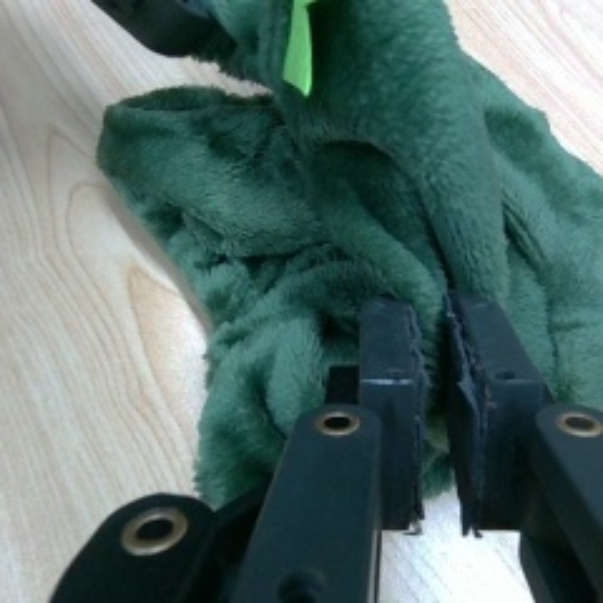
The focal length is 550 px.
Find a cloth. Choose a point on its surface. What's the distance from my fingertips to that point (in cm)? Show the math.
Where the fingertips would meet: pixel (423, 343), depth ≈ 11.2 cm
Cloth: pixel (390, 184), depth ≈ 10.3 cm
Forward = object depth − fingertip depth = 10.3 − 11.2 = -0.9 cm
Right of the fingertips ≈ -0.7 cm
Down from the fingertips ≈ -3.1 cm
Straight-line distance = √(forward² + right² + down²) = √((-0.9)² + (-0.7)² + (-3.1)²) = 3.3 cm
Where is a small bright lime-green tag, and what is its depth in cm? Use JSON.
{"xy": [297, 51], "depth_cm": 9.7}
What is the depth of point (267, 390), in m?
0.10
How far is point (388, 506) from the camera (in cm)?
7.6
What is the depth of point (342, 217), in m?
0.11
